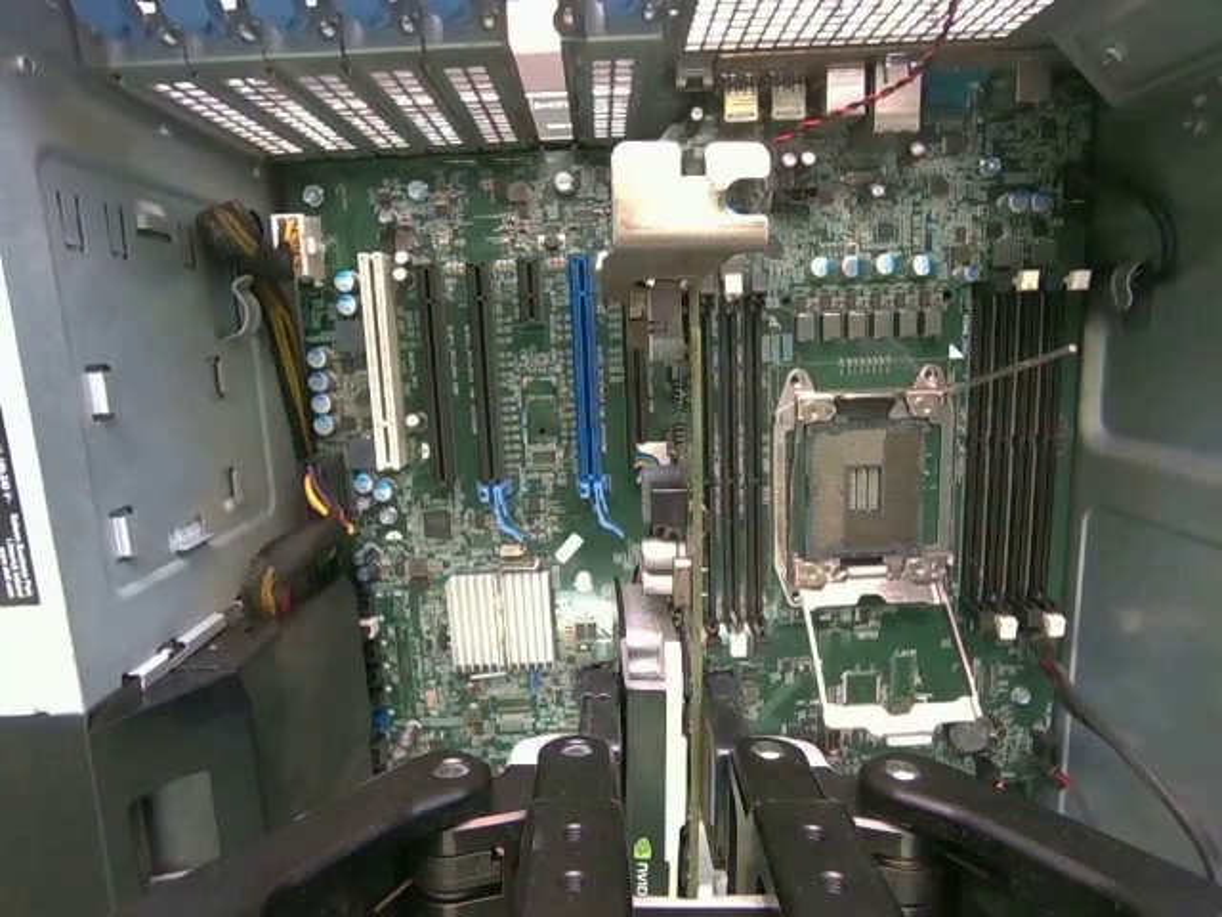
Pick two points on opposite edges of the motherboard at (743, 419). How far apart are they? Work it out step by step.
Physical size ≈ 31.7 cm
Endpoints: (315, 408), (1072, 428)
Size in the image = sqrt((1072 - 315)^2 + (428 - 408)^2) = 757 px
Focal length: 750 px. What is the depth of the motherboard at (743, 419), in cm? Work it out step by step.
Distance = focal length * physical size / size in the image = 750 * 31.7 / 757 = 31.4 cm
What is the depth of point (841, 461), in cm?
31.6
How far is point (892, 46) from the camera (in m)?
0.26
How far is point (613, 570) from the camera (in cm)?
32.6
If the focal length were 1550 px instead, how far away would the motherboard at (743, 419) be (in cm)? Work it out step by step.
Distance = focal length * physical size / size in the image = 1550 * 31.7 / 757 = 64.9 cm
